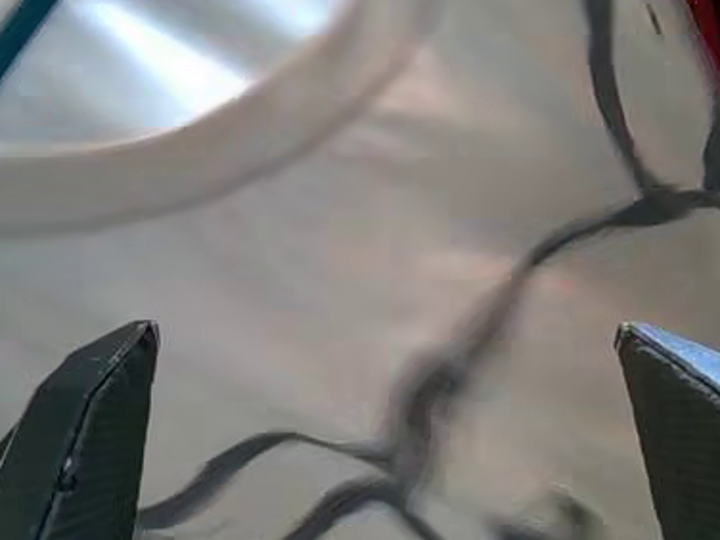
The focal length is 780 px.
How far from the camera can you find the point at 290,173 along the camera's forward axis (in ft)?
0.640

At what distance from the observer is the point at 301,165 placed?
19.5 cm

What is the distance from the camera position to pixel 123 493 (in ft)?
0.290

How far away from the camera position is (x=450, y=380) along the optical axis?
227mm

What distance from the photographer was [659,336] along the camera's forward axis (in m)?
0.107

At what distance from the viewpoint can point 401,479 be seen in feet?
0.724

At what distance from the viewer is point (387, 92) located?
0.634ft

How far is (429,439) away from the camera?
0.751 feet

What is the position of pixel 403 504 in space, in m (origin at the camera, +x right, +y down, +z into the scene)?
(0.013, 0.068, 0.226)

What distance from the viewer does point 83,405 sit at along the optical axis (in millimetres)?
83

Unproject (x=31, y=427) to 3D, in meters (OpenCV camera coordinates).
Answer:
(-0.035, 0.017, 0.080)

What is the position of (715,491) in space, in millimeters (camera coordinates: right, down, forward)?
(40, 25, 87)
